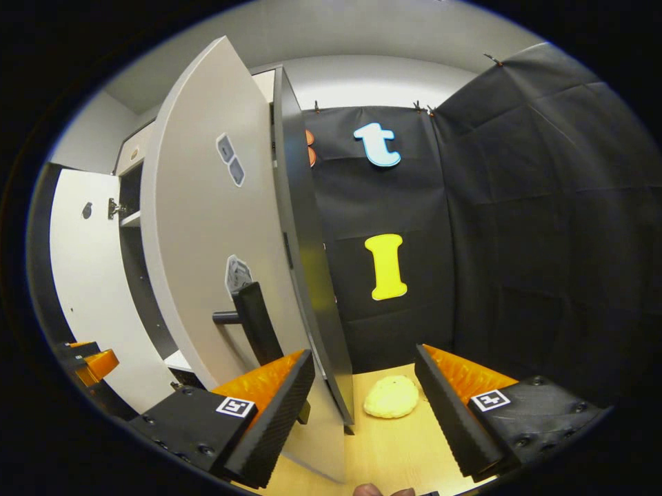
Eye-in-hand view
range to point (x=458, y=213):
91.4 cm
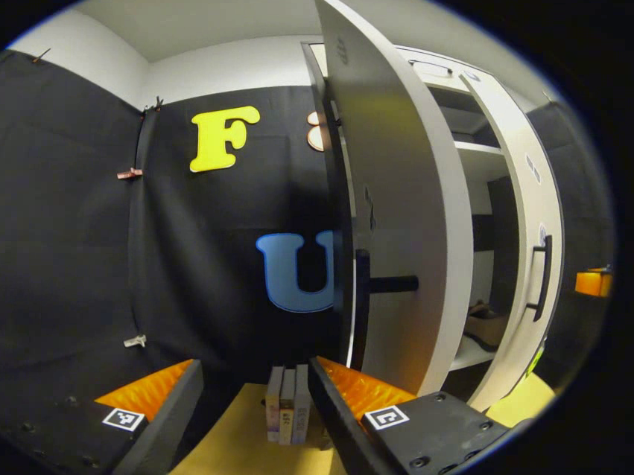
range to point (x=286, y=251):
82.9 cm
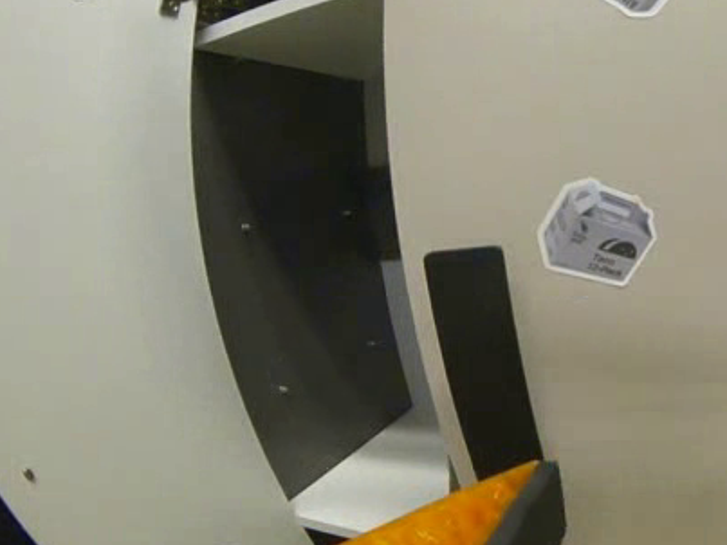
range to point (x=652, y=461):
25.7 cm
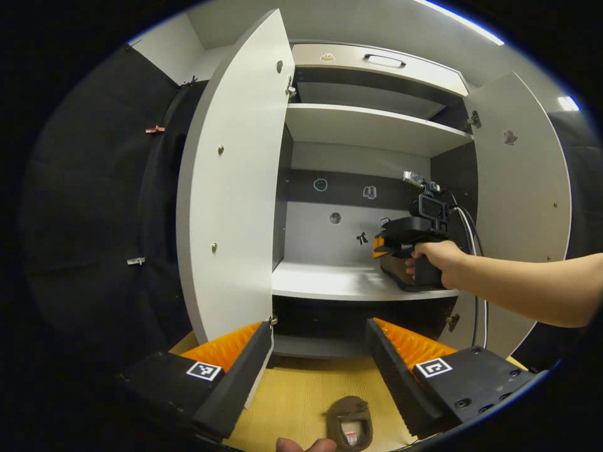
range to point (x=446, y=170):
48.5 cm
